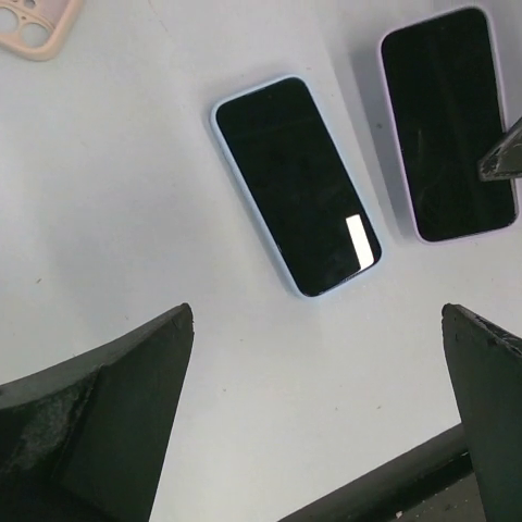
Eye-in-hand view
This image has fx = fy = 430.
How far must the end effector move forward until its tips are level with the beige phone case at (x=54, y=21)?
Depth-wise, along the approach, the beige phone case at (x=54, y=21) lies in front of the fingers by 20.4 centimeters.
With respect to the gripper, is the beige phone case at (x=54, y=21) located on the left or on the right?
Aligning the TCP with the beige phone case at (x=54, y=21) requires a shift to the left.
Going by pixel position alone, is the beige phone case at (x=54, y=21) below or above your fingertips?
The beige phone case at (x=54, y=21) appears above the fingertips in the picture.
